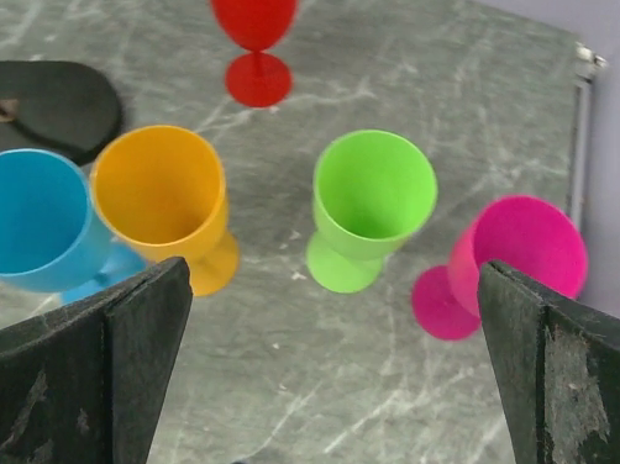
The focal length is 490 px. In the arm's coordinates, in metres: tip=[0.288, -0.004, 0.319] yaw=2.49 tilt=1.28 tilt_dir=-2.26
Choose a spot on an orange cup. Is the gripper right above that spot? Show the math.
Orange cup: at (158, 178)
Spot straight below the gripper: (304, 362)
Gap right in the picture ≈ -0.118 m
Gap up in the picture ≈ 0.120 m
Picture right, in the arm's axes = (cos(yaw), sin(yaw)) = (cos(2.49), sin(2.49)) = (-0.795, 0.606)
Picture up, in the arm's axes = (-sin(yaw), cos(yaw)) = (-0.606, -0.795)
Move = gap right * picture right + gap up * picture up = -0.118 * (-0.795, 0.606) + 0.120 * (-0.606, -0.795) = (0.021, -0.167) m
New position = tip + move = (0.288, -0.004) + (0.021, -0.167) = (0.309, -0.171) m
Length of the move = sqrt(0.021^2 + (-0.167)^2) = 0.168 m
Lined up (within 0.02 m)? 0.168 >= 0.02, so no
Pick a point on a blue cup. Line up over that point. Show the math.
Blue cup: at (26, 227)
Spot straight below the gripper: (304, 362)
Gap right in the picture ≈ -0.208 m
Gap up in the picture ≈ 0.080 m
Picture right, in the arm's axes = (cos(yaw), sin(yaw)) = (cos(2.49), sin(2.49)) = (-0.795, 0.606)
Picture up, in the arm's axes = (-sin(yaw), cos(yaw)) = (-0.606, -0.795)
Move = gap right * picture right + gap up * picture up = -0.208 * (-0.795, 0.606) + 0.080 * (-0.606, -0.795) = (0.117, -0.190) m
New position = tip + move = (0.288, -0.004) + (0.117, -0.190) = (0.405, -0.194) m
Length of the move = sqrt(0.117^2 + (-0.190)^2) = 0.223 m
Lined up before moving (within 0.02 m)? 0.223 >= 0.02, so no
